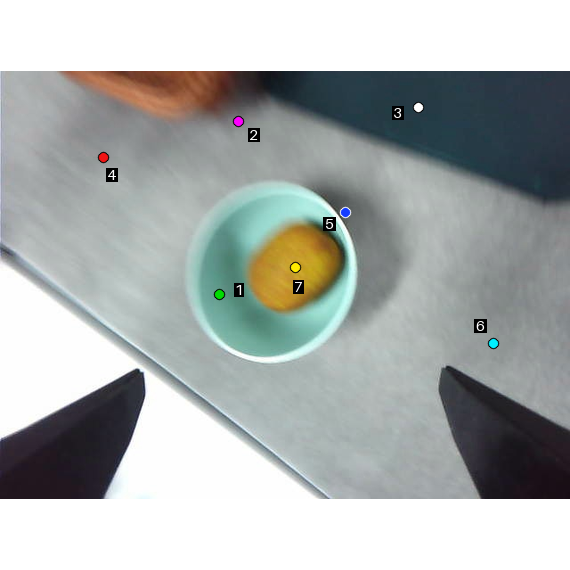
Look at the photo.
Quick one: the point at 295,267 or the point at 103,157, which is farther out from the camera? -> The point at 103,157 is deeper.
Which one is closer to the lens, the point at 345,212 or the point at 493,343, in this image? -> The point at 493,343, it seems.
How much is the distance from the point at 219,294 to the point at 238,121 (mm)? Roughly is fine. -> Roughly 156 mm in a straight line.
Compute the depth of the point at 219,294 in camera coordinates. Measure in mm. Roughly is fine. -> It's about 305 mm away.
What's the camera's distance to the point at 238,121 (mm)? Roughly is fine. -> Maybe 350 mm.
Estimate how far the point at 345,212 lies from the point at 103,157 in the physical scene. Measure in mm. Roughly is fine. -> Just about 253 mm.
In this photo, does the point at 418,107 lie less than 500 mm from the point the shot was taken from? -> yes
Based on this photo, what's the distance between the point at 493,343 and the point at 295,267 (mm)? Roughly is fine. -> approx 140 mm
